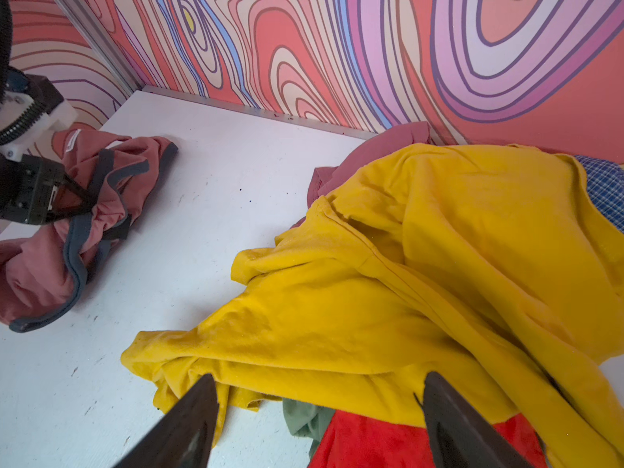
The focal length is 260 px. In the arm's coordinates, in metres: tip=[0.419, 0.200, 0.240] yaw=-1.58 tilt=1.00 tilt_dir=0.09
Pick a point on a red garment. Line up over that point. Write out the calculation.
Red garment: at (374, 447)
Going straight down, the gripper lands at: (337, 393)
Offset right in the picture ~ 0.025 m
Offset up in the picture ~ -0.033 m
Picture right, in the arm's axes = (cos(yaw), sin(yaw)) = (cos(-1.58), sin(-1.58)) = (-0.009, -1.000)
Picture up, in the arm's axes = (-sin(yaw), cos(yaw)) = (1.000, -0.009)
Move = offset right * picture right + offset up * picture up = 0.025 * (-0.009, -1.000) + (-0.033) * (1.000, -0.009) = (-0.033, -0.025) m
Goal = tip + move = (0.419, 0.200) + (-0.033, -0.025) = (0.386, 0.175) m
Length of the move = sqrt((-0.033)**2 + (-0.025)**2) = 0.041 m
Lined up before moving (within 0.02 m)? 0.041 >= 0.02, so no
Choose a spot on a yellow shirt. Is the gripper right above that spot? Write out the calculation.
Yellow shirt: at (443, 266)
Going straight down, the gripper lands at: (337, 393)
Offset right in the picture ~ 0.087 m
Offset up in the picture ~ 0.078 m
Picture right, in the arm's axes = (cos(yaw), sin(yaw)) = (cos(-1.58), sin(-1.58)) = (-0.009, -1.000)
Picture up, in the arm's axes = (-sin(yaw), cos(yaw)) = (1.000, -0.009)
Move = offset right * picture right + offset up * picture up = 0.087 * (-0.009, -1.000) + 0.078 * (1.000, -0.009) = (0.077, -0.088) m
Goal = tip + move = (0.419, 0.200) + (0.077, -0.088) = (0.496, 0.112) m
Length of the move = sqrt(0.077**2 + (-0.088)**2) = 0.117 m
Lined up (within 0.02 m)? 0.117 >= 0.02, so no
